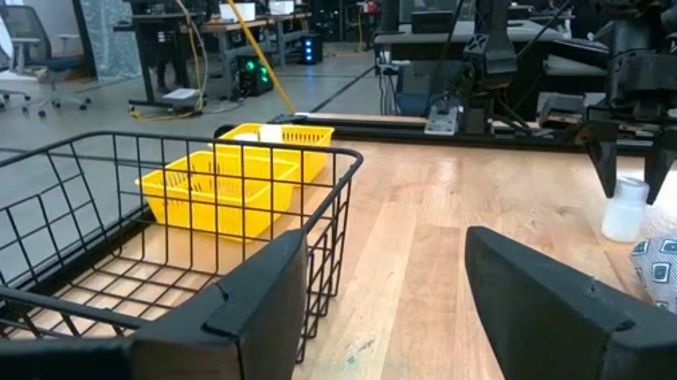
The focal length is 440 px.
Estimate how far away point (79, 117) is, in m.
4.05
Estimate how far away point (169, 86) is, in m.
4.50
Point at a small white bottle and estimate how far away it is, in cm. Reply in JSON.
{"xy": [626, 207], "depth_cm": 43.9}
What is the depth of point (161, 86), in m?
4.36
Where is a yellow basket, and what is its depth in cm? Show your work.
Pixel: (229, 161)
Endpoints: (137, 185), (289, 202)
Span in pixels = sqrt((289 - 137)^2 + (202 - 185)^2) = 153 px
Physical span: about 17.2 cm
Distance from the camera = focal length * physical span / span in pixels = 440 * 17.2 / 153 = 49.5 cm
